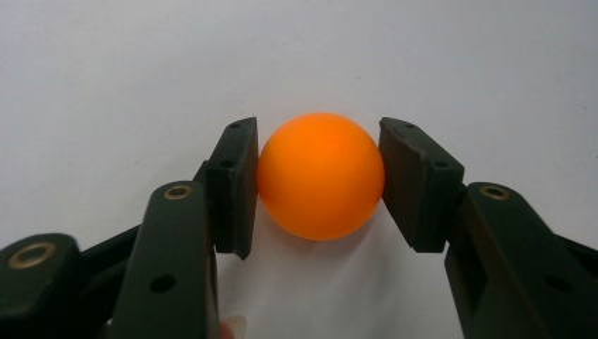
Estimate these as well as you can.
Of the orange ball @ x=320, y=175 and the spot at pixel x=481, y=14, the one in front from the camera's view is the orange ball @ x=320, y=175.
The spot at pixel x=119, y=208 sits 10.6 centimeters from the camera.
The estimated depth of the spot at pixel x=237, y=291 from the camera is 9.9 centimeters.
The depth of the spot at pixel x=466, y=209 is 7.3 centimeters.
